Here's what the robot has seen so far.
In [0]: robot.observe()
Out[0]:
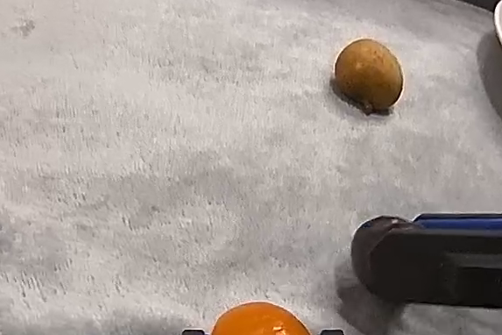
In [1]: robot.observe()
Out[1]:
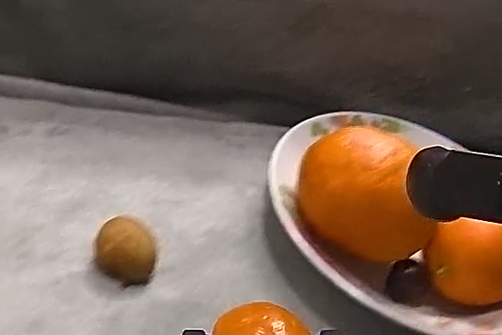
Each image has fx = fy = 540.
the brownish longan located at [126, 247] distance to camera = 228 mm
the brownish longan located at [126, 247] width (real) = 29 mm
